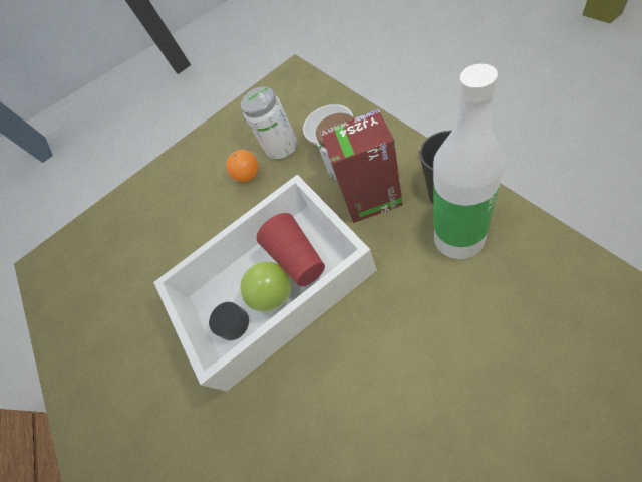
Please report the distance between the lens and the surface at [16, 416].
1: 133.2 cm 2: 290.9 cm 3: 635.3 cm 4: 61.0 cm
1
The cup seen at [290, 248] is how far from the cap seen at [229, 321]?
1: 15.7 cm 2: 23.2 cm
1
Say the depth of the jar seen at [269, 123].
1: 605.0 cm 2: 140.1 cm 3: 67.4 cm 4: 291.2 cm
3
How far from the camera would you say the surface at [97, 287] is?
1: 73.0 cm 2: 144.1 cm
1
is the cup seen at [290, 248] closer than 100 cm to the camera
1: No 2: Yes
2
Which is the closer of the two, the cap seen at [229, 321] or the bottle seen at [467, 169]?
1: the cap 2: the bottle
2
